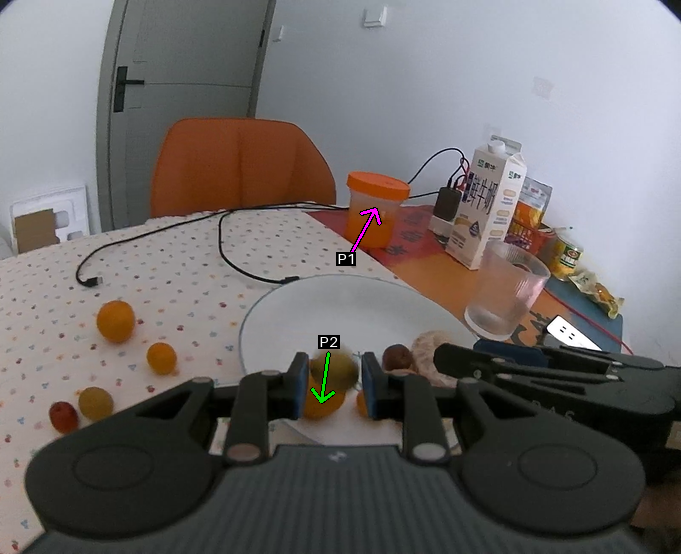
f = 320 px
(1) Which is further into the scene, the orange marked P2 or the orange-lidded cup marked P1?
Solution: the orange-lidded cup
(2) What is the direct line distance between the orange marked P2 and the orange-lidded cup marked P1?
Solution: 343 millimetres
